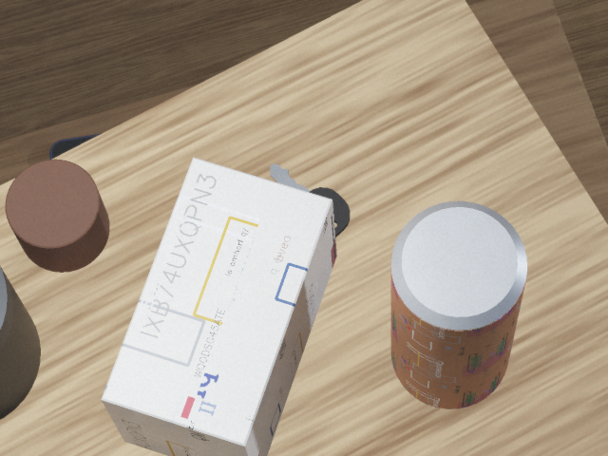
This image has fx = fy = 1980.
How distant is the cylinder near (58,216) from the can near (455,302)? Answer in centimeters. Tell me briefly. 21.1 centimetres or so.
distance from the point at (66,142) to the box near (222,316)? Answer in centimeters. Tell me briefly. Around 65.3 centimetres.
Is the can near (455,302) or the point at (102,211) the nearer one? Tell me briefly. Pretty sure it's the can near (455,302).
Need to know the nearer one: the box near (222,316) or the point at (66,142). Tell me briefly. The box near (222,316) is nearer the lens.
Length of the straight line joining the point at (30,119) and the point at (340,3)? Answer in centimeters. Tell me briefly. Roughly 36.5 centimetres in a straight line.
